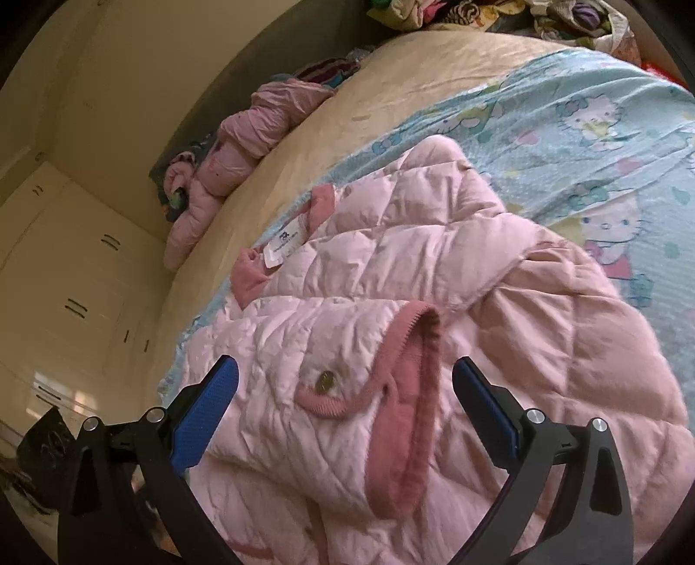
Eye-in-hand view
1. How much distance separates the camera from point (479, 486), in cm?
10.8
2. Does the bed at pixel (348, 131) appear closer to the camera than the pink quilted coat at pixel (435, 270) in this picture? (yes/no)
No.
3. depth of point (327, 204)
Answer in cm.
36.4
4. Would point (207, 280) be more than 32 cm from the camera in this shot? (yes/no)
Yes.
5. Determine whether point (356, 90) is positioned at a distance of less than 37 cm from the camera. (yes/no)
No.
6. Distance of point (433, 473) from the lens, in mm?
132
